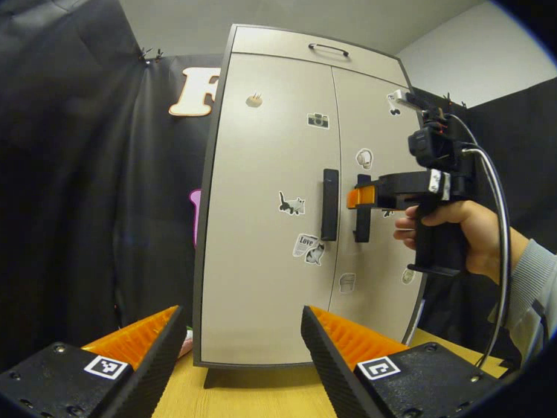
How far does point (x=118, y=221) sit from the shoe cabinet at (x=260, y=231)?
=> 65.5 cm.
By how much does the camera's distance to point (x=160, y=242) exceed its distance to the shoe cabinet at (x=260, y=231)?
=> 36.5 cm.
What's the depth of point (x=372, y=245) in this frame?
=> 45.9 cm.
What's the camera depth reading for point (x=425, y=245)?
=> 27.2 cm.
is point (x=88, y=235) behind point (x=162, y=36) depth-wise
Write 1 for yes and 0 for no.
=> 0
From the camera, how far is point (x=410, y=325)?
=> 47.3 cm.
